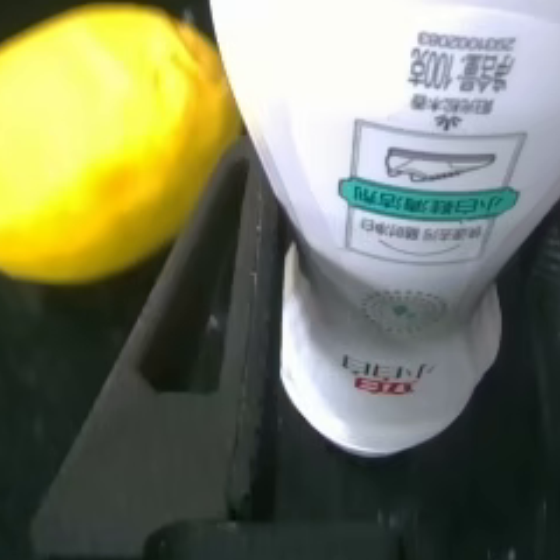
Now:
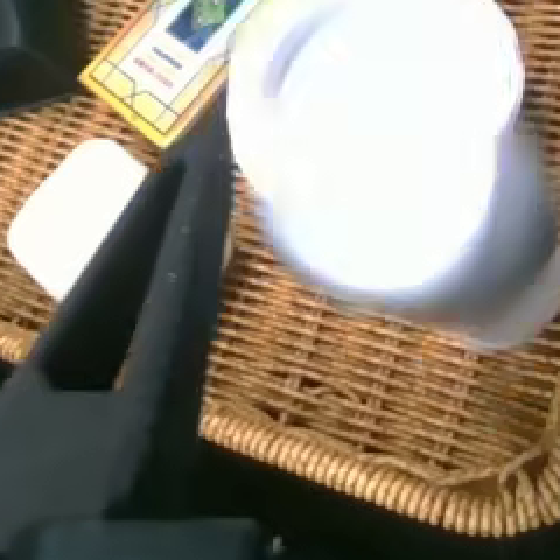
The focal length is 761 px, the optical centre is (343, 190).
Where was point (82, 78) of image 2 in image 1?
out of view
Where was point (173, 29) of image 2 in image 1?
out of view
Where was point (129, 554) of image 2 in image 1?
on the gripper
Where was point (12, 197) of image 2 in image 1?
out of view
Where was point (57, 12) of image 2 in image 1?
out of view
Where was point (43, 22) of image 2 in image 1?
out of view
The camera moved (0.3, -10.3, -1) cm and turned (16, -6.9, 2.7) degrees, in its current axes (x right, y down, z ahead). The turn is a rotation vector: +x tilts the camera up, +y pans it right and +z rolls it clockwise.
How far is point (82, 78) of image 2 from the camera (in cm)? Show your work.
Match in image 1: out of view, so can't triangulate
Depth by eye ≈ 32.4 cm
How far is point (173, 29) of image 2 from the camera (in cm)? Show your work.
Match in image 1: out of view, so can't triangulate
Depth by eye ≈ 31.8 cm
